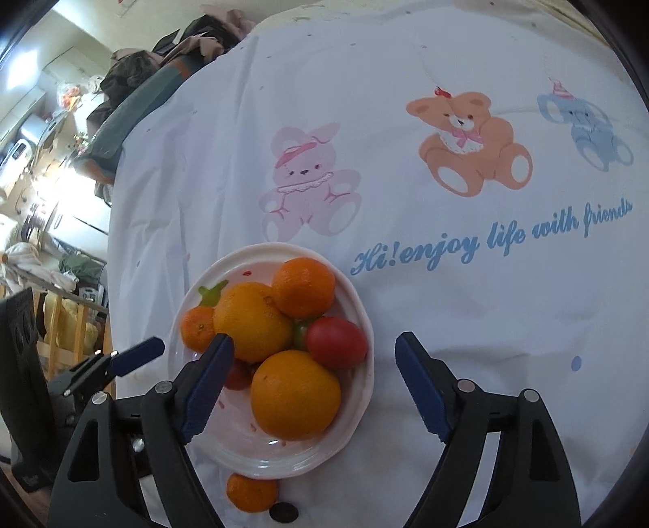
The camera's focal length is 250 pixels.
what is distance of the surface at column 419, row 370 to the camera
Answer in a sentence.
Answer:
From where the picture was taken, the surface at column 419, row 370 is about 8.6 centimetres away.
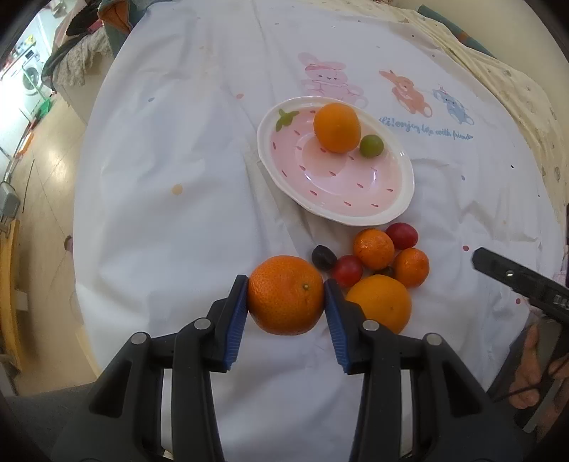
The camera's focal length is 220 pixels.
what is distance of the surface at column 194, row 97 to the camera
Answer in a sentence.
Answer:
From where the picture was taken, the surface at column 194, row 97 is about 23.9 centimetres away.
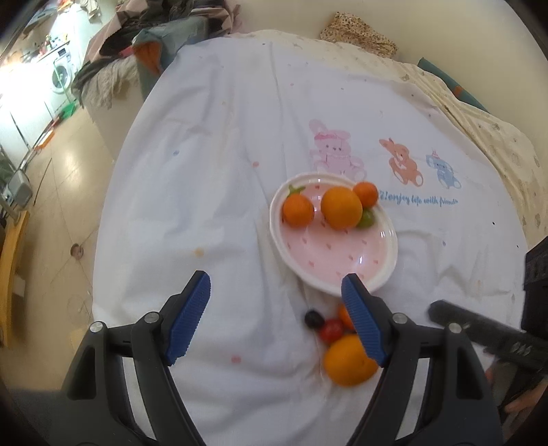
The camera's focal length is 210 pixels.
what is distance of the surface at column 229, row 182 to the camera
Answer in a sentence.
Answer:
From where the picture was taken, the surface at column 229, row 182 is about 28.6 centimetres away.
